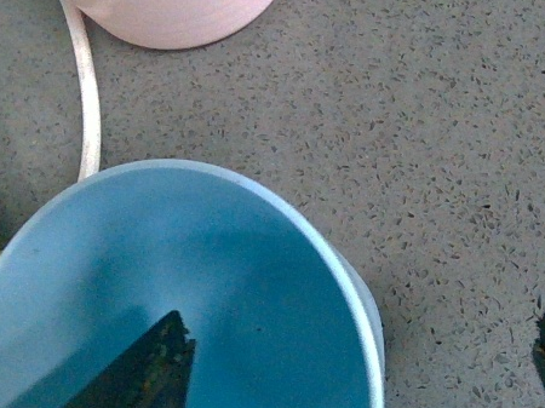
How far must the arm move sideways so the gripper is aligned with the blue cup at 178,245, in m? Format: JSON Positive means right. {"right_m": -0.043}
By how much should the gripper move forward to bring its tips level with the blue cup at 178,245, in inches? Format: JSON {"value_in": 1.1}
